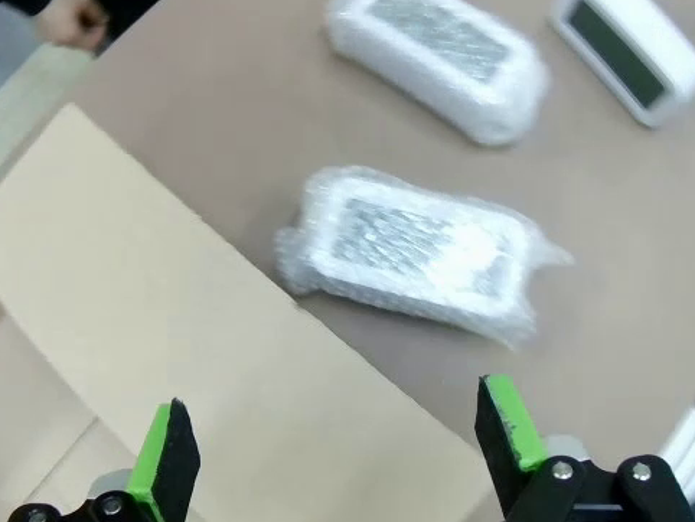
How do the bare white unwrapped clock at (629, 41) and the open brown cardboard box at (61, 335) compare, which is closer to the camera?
The open brown cardboard box.
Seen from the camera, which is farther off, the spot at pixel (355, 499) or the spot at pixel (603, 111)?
The spot at pixel (603, 111).
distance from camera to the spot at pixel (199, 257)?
Around 28.6 centimeters.
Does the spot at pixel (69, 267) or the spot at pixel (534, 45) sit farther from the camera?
The spot at pixel (534, 45).
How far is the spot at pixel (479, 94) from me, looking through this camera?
Around 38.0 centimeters.
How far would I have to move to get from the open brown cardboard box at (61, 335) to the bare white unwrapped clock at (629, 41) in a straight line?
Around 48.2 centimeters.
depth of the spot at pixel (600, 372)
Around 42.4 centimeters.
